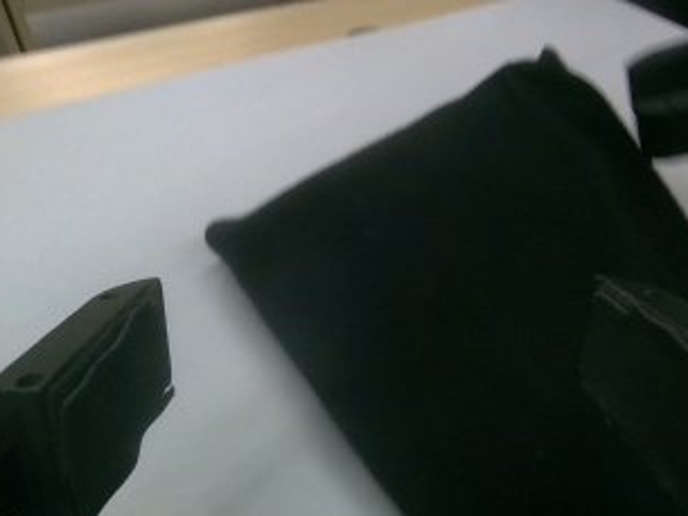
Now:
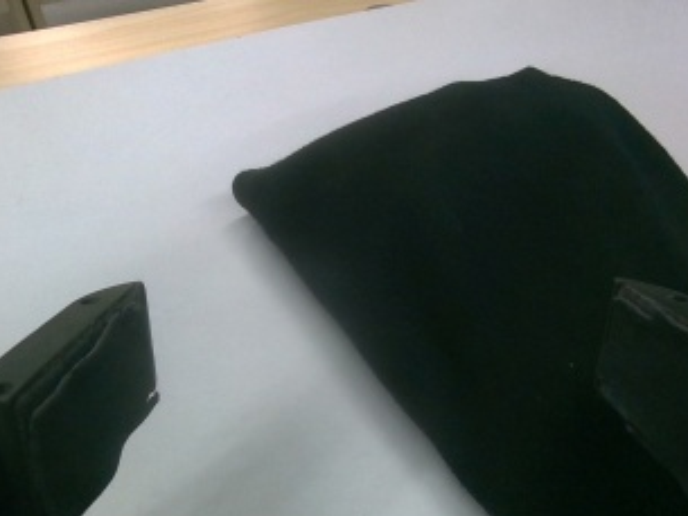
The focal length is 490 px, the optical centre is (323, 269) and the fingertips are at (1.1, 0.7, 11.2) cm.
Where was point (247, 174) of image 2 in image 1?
[218, 222]
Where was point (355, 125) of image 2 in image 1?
[332, 163]
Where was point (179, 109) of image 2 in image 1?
[157, 145]
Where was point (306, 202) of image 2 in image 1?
[277, 250]
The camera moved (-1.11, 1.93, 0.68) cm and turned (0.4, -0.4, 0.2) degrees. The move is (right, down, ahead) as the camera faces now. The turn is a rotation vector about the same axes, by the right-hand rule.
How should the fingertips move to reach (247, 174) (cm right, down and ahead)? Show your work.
In image 1: (218, 222)
Lens distortion: small
With the camera's turn undone = (218, 222) rotated by (-0.4, 0.4, -0.2) degrees = (221, 226)
Shift in y = 226 - 174 = 52 px
Pixels from centre = 226 - 269 = -43 px
Depth = (focal length * move down - pixels from centre * move ahead) / shift = (490 * 1.93 - (-43) * 0.68) / 52 = (945.7 - (-29.24)) / 52 = 974.94 / 52 = 18.7 cm
Right of the camera = (x - centre x) * depth / focal length = (247 - 323) * 18.7 / 490 = -2.9 cm
Down from the camera = (y - centre y) * depth / focal length = (174 - 269) * 18.7 / 490 = -3.6 cm
Offset = (right, down, depth) - fingertips = (-2.9, -3.6, 18.7) - (1.1, 0.7, 11.2) = (-4.0, -4.3, 7.5) cm
Between the fingers? no
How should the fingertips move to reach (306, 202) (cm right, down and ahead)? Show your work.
In image 1: (277, 250)
Lens distortion: small
With the camera's turn undone = (277, 250) rotated by (-0.4, 0.4, -0.2) degrees = (280, 254)
Shift in y = 254 - 202 = 52 px
Pixels from centre = 254 - 269 = -15 px
Depth = (focal length * move down - pixels from centre * move ahead) / shift = (490 * 1.93 - (-15) * 0.68) / 52 = (945.7 - (-10.2)) / 52 = 955.9 / 52 = 18.4 cm
Right of the camera = (x - centre x) * depth / focal length = (306 - 323) * 18.4 / 490 = -0.6 cm
Down from the camera = (y - centre y) * depth / focal length = (202 - 269) * 18.4 / 490 = -2.5 cm
Offset = (right, down, depth) - fingertips = (-0.6, -2.5, 18.4) - (1.1, 0.7, 11.2) = (-1.7, -3.2, 7.2) cm
Between the fingers? no
